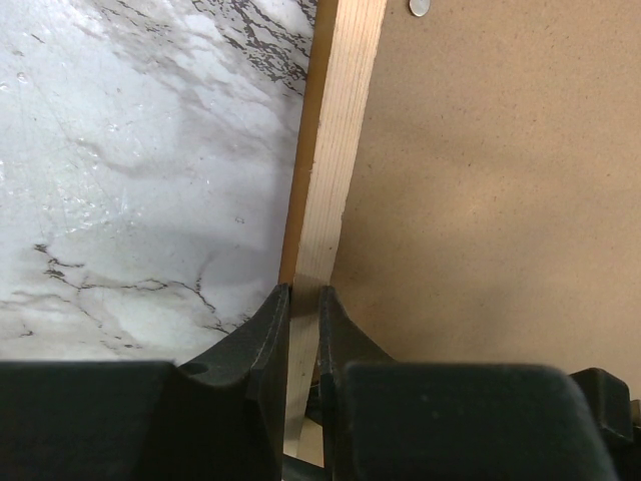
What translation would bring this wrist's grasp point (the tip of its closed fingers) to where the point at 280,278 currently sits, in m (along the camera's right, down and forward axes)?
(-0.011, -0.006, 0.010)

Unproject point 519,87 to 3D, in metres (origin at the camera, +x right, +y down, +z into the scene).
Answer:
(0.076, -0.061, 0.151)

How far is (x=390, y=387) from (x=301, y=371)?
0.450 ft

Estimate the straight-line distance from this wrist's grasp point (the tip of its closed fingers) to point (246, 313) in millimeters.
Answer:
33

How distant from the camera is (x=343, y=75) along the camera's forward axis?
122mm

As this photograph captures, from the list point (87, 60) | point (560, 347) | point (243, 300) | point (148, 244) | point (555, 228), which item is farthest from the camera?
point (560, 347)

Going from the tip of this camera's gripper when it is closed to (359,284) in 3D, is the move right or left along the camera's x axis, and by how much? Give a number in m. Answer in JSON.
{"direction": "right", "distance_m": 0.022}

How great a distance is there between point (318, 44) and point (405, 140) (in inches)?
1.79

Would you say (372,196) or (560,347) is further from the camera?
(560,347)

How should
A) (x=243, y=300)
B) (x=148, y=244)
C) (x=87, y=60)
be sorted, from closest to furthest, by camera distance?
1. (x=87, y=60)
2. (x=148, y=244)
3. (x=243, y=300)

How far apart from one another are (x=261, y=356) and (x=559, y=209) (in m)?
0.167

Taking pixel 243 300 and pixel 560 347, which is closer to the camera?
pixel 243 300

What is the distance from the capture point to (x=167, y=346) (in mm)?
161

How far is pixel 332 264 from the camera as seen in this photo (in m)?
0.147

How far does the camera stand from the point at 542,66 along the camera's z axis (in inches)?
5.94

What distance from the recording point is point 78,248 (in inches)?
5.27

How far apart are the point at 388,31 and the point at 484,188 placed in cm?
7.6

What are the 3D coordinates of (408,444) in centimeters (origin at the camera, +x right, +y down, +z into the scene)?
(0.7, 1.6, 3.0)

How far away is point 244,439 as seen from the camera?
0.202ft

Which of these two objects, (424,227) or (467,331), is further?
(467,331)

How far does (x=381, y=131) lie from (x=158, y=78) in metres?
0.075

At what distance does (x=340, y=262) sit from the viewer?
15.9 cm

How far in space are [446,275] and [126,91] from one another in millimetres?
145

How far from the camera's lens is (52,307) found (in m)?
0.139

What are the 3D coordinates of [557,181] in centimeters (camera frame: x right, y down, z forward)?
(10.7, -2.9, 17.8)

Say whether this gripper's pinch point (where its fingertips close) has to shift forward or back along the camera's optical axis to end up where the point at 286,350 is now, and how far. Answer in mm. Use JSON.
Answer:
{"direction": "back", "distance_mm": 25}

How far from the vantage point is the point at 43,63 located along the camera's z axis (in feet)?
0.361
